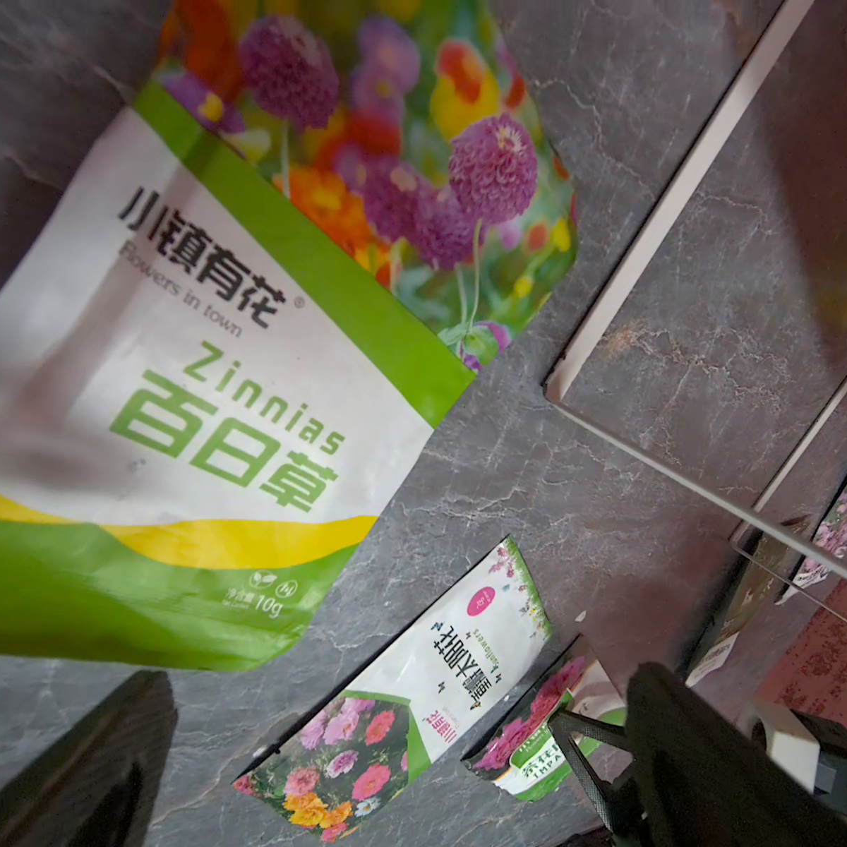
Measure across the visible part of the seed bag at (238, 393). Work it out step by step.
Actual span ≈ 11.0 cm
Endpoints: (28, 252), (391, 496)
Span in pixels = √((391 − 28)² + (496 − 252)²) = 437 px
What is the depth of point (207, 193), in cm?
9.5
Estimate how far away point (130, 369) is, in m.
0.101
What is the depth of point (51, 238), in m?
0.086
